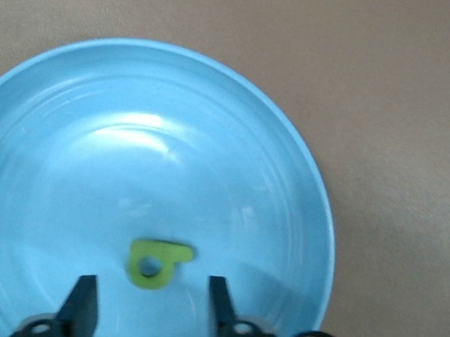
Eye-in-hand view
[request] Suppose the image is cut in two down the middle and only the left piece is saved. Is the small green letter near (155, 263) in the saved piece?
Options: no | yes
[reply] yes
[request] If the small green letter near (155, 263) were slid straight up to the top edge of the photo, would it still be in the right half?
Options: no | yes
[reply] no
